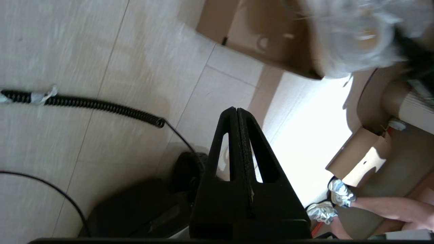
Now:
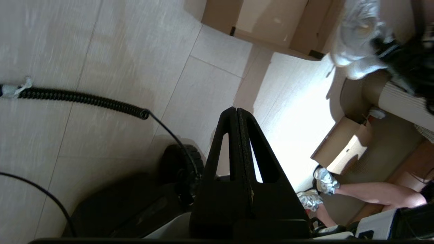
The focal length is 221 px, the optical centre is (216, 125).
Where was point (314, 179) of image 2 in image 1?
[329, 190]
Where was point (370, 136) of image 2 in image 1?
[389, 148]
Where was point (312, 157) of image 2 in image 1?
[326, 168]
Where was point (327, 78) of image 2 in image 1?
[344, 88]
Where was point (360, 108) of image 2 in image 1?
[378, 119]
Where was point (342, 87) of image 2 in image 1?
[360, 97]
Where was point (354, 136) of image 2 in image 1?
[372, 148]
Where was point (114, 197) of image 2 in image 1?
[128, 202]
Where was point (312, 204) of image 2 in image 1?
[326, 216]
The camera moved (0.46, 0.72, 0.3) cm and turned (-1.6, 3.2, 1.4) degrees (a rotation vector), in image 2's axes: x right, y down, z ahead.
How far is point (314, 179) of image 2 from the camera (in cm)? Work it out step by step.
Match in image 1: (329, 190)
Lens distortion: small
With the camera's turn undone = (329, 190) rotated by (1.6, -3.2, -1.4) degrees = (314, 179)
Disparity in x = 314 - 314 = 0 px, too small to triangulate
Estimated depth ≈ 130.4 cm
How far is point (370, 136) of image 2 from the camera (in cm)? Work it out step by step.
Match in image 1: (389, 148)
Lens distortion: small
With the camera's turn undone = (389, 148) rotated by (1.6, -3.2, -1.4) degrees = (370, 137)
Disparity in y = 137 - 136 = 1 px, too small to triangulate
Estimated depth ≈ 109.4 cm
